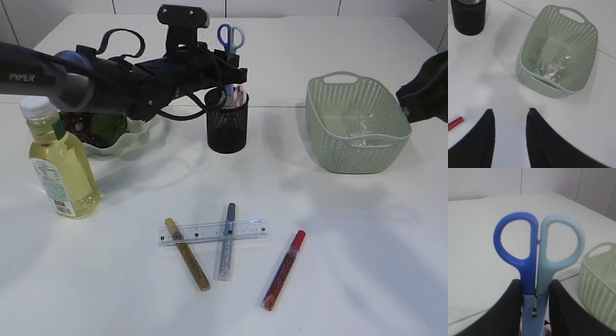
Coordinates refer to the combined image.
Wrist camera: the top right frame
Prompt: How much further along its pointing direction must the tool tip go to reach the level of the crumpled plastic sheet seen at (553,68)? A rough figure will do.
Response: 11 inches

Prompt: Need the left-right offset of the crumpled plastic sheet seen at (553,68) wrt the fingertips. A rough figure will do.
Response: right 4 inches

